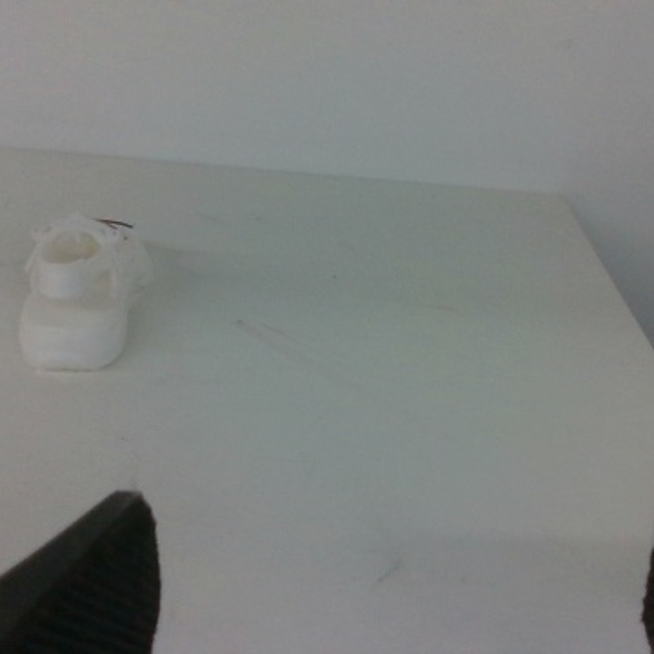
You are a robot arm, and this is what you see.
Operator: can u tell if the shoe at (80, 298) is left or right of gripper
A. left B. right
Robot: A.
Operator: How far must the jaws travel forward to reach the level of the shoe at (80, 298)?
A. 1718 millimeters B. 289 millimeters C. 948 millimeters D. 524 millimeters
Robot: B.
